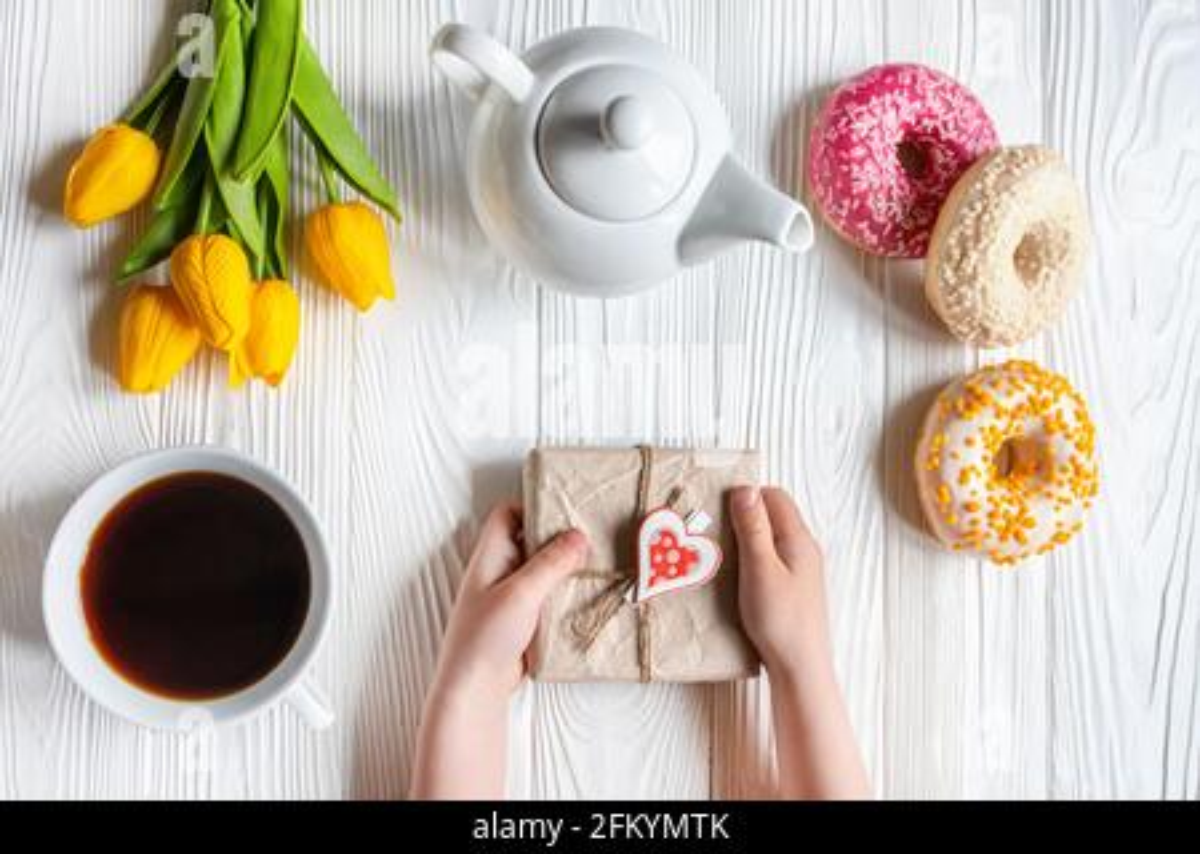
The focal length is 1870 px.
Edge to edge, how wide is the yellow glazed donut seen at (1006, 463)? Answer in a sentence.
To fit around the yellow glazed donut seen at (1006, 463), the fingers should spread 0.088 meters.

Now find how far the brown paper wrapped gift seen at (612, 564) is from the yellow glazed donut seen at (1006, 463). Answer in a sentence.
A straight line from the yellow glazed donut seen at (1006, 463) to the brown paper wrapped gift seen at (612, 564) would be 0.190 meters long.

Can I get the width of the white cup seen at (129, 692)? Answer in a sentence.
The physical width of the white cup seen at (129, 692) comes out to 0.122 meters.

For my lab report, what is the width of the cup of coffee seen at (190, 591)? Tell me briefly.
The cup of coffee seen at (190, 591) measures 0.121 meters across.

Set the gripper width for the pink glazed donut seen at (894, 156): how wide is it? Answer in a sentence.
The true width of the pink glazed donut seen at (894, 156) is 0.085 meters.

